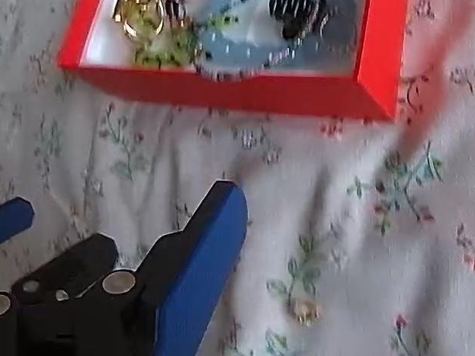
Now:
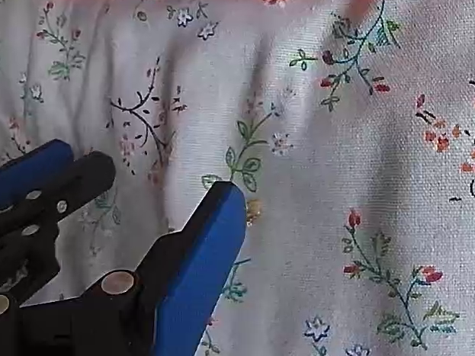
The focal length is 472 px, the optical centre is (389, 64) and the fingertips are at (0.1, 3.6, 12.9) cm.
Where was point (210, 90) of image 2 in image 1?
[274, 208]
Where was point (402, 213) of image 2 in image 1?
[442, 318]
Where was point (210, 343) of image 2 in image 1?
out of view
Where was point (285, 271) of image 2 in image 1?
out of view
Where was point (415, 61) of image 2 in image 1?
[456, 194]
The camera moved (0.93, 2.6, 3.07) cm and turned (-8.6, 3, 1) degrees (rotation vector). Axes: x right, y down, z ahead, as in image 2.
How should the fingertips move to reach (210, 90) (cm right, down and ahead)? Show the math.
Same point in image 1: (274, 208)
Lens distortion: too large to triangulate
Estimated depth ≈ 18.3 cm
Right of the camera ≈ -7.3 cm
Down from the camera ≈ 1.0 cm
From the fingertips = (right, down, depth) - fingertips = (-7.3, 1.0, 18.3) - (0.1, 3.6, 12.9) = (-7.4, -2.6, 5.4) cm
Is that point where the fingertips would close? no
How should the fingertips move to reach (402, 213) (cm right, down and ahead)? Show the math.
Same point in image 1: (442, 318)
Lens distortion: too large to triangulate
Estimated depth ≈ 15.3 cm
Right of the camera ≈ 0.4 cm
Down from the camera ≈ 5.0 cm
From the fingertips = (right, down, depth) - fingertips = (0.4, 5.0, 15.3) - (0.1, 3.6, 12.9) = (0.3, 1.4, 2.4) cm
Is that point where the fingertips would close? no
